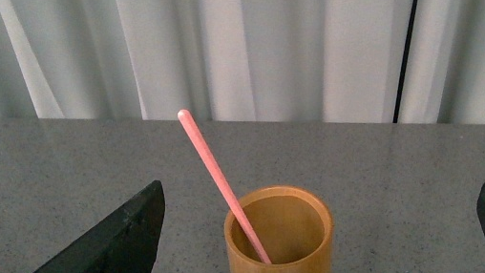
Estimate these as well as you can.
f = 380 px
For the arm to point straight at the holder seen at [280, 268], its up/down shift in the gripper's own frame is 14.4 cm down.
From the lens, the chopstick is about 25.4 cm away.
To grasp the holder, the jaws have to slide left.
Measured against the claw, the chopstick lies left.
